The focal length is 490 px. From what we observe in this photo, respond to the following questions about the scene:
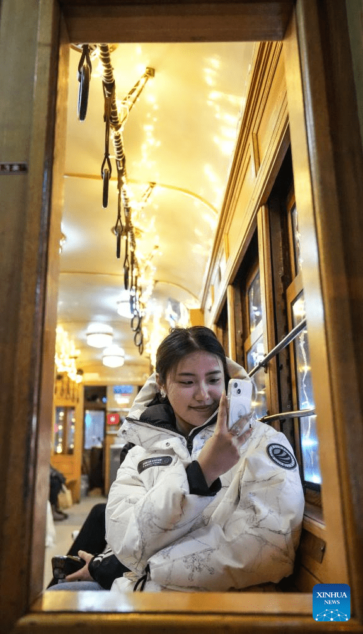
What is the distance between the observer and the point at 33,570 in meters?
0.73

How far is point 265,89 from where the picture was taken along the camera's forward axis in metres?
2.03

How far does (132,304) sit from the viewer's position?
4.28 meters

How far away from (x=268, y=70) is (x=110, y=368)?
488 inches

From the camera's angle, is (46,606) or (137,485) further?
(137,485)

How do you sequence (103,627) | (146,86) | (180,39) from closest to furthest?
(103,627), (180,39), (146,86)

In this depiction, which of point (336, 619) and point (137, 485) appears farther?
point (137, 485)

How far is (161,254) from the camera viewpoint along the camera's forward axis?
18.9ft

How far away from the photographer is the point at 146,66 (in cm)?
284

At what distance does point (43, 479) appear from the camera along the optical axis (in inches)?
31.9

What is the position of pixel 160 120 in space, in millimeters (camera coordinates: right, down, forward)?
(-143, -1331, 3318)

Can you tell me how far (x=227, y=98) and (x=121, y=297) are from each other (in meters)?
4.95

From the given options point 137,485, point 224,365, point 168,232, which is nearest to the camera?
point 137,485

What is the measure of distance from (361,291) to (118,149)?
8.30 ft

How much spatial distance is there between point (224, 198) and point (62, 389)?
11.2 metres

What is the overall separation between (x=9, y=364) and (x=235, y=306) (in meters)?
2.66

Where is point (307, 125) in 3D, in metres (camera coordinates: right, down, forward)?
(0.22, -0.34, 0.87)

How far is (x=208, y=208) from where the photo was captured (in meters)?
4.18

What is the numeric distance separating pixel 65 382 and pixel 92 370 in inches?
31.7

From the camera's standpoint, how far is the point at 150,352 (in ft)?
28.1

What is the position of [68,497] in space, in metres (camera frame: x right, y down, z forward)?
(-2.58, 4.11, 11.18)

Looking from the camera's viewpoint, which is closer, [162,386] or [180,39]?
[180,39]

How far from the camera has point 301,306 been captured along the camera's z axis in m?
1.83
